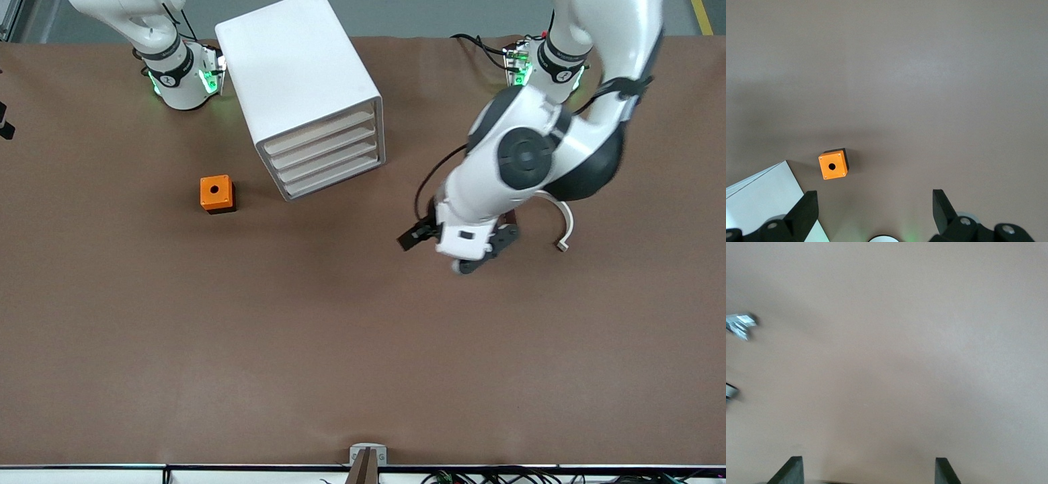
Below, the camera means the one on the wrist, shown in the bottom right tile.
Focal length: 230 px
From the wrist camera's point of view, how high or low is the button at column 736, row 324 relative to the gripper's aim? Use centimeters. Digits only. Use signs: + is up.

14.2

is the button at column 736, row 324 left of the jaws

yep

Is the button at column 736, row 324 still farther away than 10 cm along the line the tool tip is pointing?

yep

